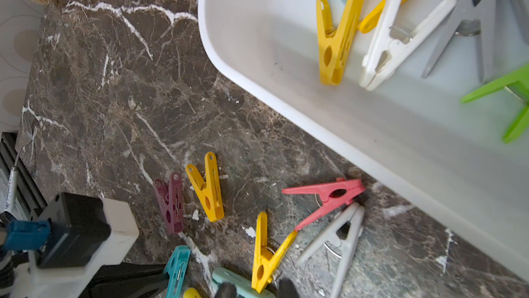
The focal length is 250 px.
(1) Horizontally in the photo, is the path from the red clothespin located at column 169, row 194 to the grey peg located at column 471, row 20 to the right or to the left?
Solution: right
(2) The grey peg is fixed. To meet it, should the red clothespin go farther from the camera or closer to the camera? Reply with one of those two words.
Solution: closer
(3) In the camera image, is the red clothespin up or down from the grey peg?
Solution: down
